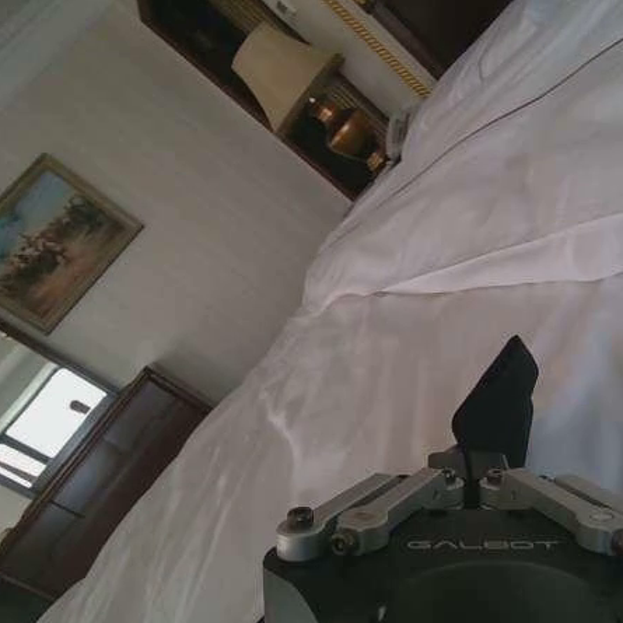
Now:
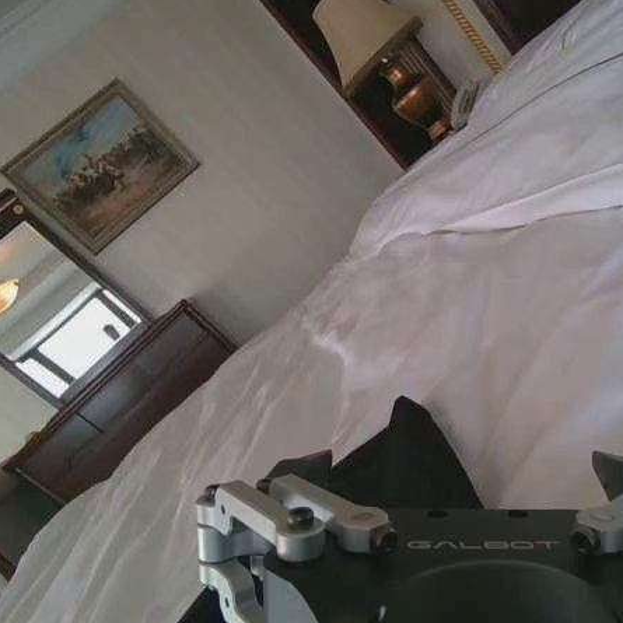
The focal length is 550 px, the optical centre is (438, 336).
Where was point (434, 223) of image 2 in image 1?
[370, 285]
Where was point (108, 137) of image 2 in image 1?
[44, 214]
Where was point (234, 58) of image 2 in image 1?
[162, 115]
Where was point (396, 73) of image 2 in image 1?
[326, 111]
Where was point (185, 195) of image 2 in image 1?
[133, 259]
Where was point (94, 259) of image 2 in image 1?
[47, 339]
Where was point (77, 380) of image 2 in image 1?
[51, 462]
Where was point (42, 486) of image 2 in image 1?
[26, 585]
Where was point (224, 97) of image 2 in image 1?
[158, 155]
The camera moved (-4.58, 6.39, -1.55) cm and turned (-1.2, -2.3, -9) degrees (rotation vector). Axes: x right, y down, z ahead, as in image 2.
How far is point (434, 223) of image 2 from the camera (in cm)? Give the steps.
In image 1: (370, 285)
Lens distortion: small
Without the rotation = (370, 285) rotated by (1.2, 2.3, 9) degrees = (402, 265)
Disparity in y = 265 - 223 = 42 px
Pixels from centre = 265 - 336 = -71 px
Depth = (focal length * move down - pixels from centre * move ahead) / disparity = (550 * 6.39 - (-71) * (-1.55)) / 42 = (3514.5 - 110.05) / 42 = 3404.45 / 42 = 81.1 cm
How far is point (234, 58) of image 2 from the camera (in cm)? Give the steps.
In image 1: (162, 115)
Lens distortion: small
Without the rotation = (162, 115) rotated by (1.2, 2.3, 9) degrees = (225, 67)
Disparity in x = 225 - 234 = -9 px, too small to triangulate
Estimated depth: about 321.5 cm
